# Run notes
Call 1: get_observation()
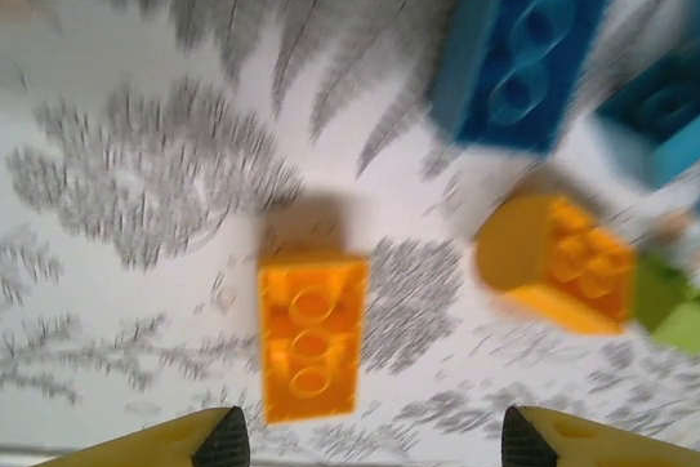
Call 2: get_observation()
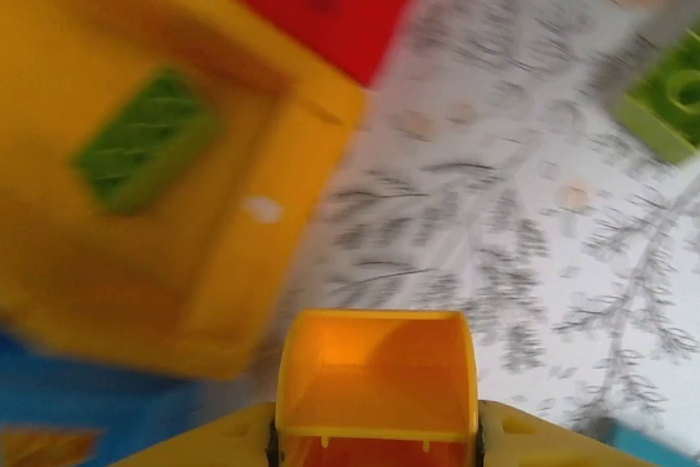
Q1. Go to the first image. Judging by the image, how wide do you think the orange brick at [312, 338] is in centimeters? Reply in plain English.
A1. A gripper closing on the orange brick at [312, 338] needs an opening of about 3.1 cm.

